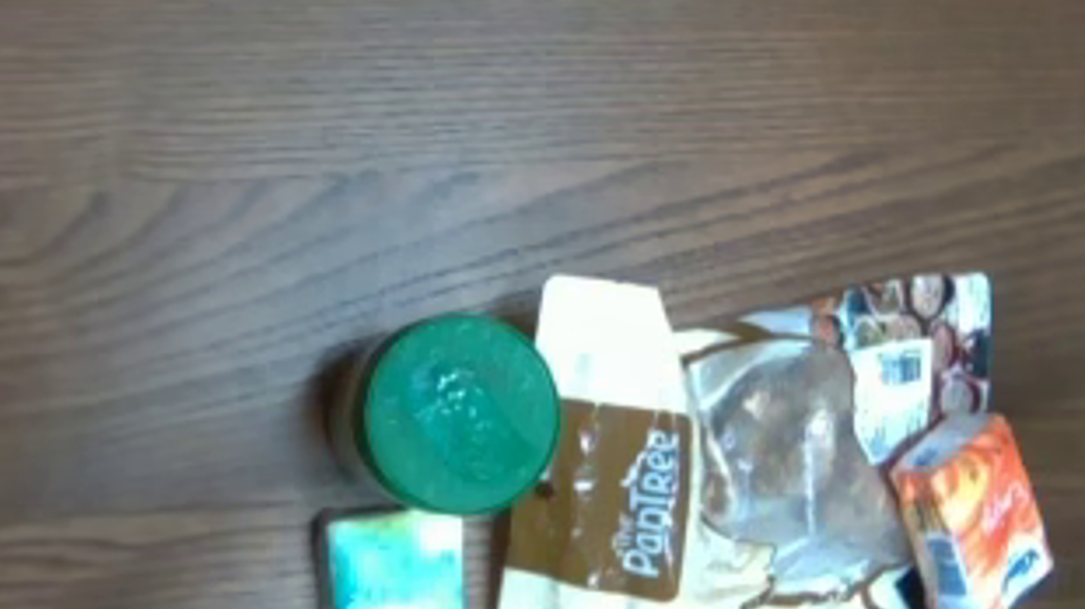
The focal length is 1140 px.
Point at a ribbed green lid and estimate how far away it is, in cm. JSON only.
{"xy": [460, 397], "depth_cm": 36.9}
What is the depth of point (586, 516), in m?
0.417
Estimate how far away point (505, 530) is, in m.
0.454
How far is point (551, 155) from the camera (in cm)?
47.6
